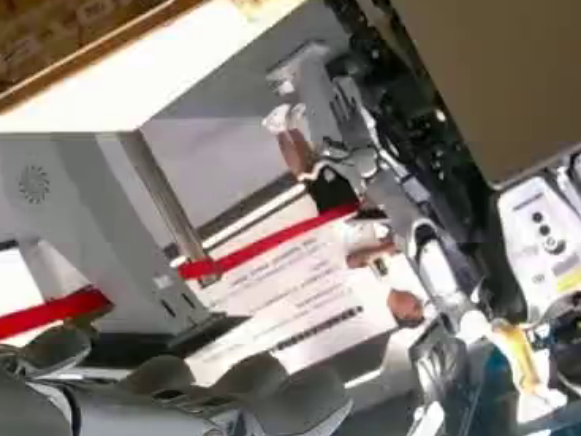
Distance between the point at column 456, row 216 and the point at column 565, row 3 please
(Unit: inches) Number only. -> 74.7
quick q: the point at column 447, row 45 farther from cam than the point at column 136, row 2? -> yes
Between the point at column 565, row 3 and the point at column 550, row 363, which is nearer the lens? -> point at column 565, row 3
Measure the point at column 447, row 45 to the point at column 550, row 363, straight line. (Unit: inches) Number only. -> 82.4
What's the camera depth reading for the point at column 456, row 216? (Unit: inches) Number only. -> 86.7
